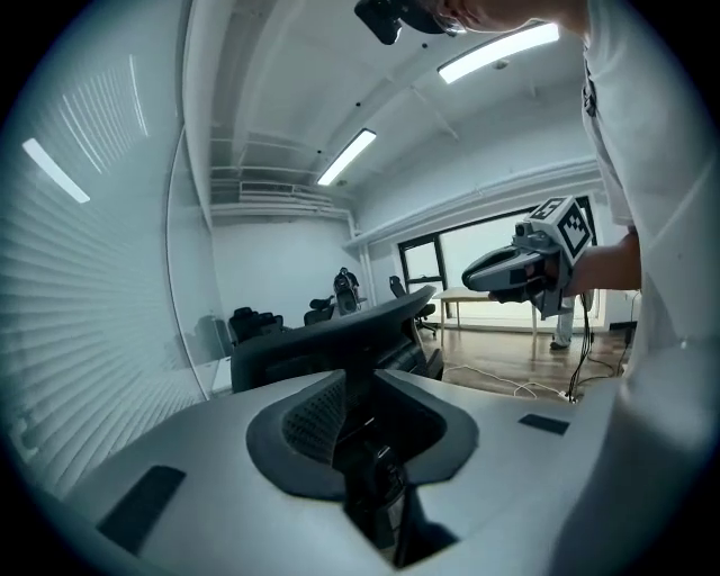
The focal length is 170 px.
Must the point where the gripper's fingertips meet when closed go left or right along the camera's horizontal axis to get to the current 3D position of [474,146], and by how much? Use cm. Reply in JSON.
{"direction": "right", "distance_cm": 173.9}

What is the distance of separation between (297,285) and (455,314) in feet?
10.917

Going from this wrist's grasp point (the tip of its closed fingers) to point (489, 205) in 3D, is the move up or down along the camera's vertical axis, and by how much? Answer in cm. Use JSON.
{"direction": "up", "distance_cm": 136.3}

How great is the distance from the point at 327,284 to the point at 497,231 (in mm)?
3479

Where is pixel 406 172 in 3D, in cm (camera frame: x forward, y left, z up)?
(283.9, -85.9, 217.1)

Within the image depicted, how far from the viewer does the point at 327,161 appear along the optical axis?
269.7 centimetres

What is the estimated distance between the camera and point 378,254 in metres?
4.067

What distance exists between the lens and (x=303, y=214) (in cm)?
328.1

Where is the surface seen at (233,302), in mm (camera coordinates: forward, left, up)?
(2444, 2146, -270)

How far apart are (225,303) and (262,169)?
2305 millimetres

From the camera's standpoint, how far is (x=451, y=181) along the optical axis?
232.1 cm

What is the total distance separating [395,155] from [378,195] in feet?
2.919

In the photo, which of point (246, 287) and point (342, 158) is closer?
point (342, 158)

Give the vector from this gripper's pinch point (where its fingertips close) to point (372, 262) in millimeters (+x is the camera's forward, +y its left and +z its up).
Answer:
(4123, -275, 642)

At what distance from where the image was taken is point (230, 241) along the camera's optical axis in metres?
2.493

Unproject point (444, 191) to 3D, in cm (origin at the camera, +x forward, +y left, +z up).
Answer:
(244.8, -138.3, 157.0)

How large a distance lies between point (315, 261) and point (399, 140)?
9.353 ft

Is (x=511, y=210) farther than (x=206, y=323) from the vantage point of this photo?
Yes

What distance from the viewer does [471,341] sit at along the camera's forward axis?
7.855 ft

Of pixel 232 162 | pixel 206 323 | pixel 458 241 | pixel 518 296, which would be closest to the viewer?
pixel 518 296

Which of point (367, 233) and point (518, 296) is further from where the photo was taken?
point (367, 233)

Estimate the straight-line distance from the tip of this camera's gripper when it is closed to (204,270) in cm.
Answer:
224.8

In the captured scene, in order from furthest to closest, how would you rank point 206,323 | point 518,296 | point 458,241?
point 458,241
point 206,323
point 518,296

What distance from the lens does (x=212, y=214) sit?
2166mm

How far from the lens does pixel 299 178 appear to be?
9.771ft

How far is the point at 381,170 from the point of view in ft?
10.315

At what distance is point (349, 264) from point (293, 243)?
1.429 m
